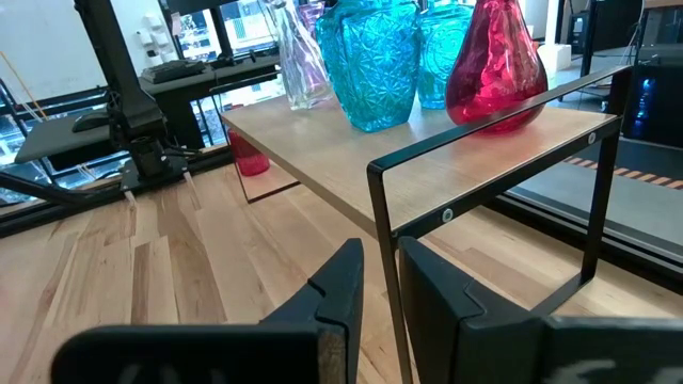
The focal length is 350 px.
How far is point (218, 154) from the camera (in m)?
0.759
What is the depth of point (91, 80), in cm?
270.6
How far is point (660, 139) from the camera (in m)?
2.165
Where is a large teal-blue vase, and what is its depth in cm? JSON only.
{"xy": [366, 30], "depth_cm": 25.5}
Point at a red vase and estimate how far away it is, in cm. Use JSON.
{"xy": [498, 78], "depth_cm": 22.7}
